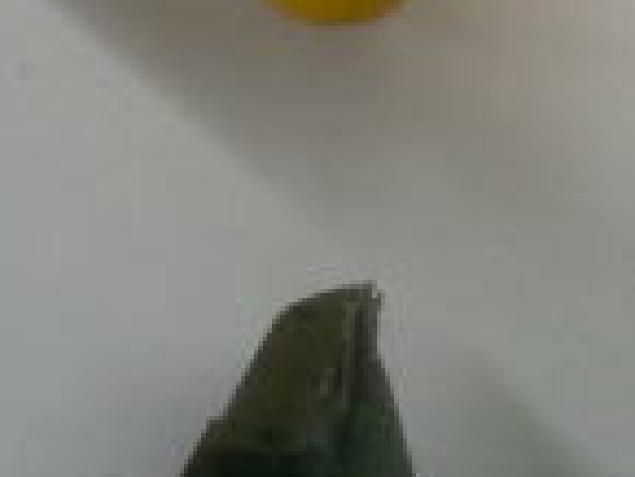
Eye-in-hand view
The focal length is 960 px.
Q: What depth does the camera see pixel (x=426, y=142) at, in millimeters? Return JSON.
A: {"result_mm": 141}
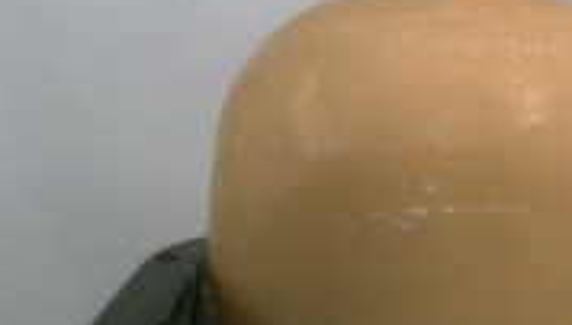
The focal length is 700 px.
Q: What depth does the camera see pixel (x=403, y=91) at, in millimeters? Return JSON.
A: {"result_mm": 74}
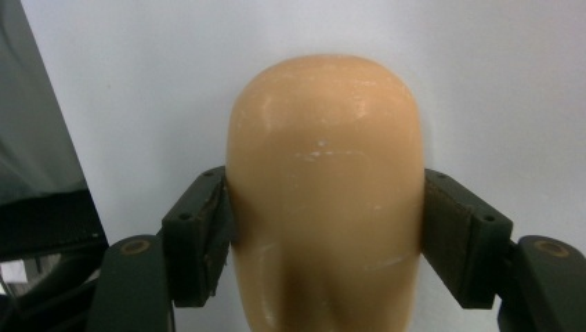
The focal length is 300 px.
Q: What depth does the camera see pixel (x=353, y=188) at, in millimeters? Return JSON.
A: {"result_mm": 79}
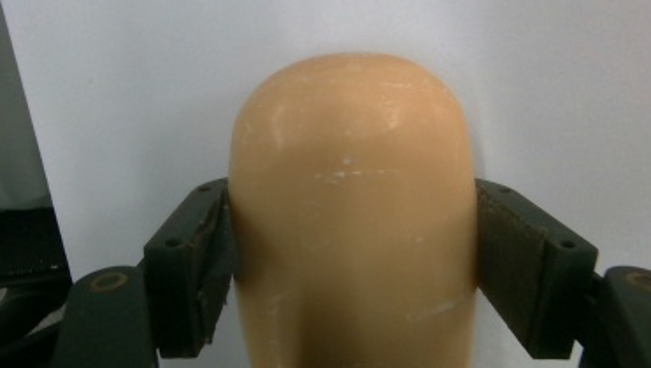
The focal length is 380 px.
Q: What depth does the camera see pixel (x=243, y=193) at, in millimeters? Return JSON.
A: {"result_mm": 83}
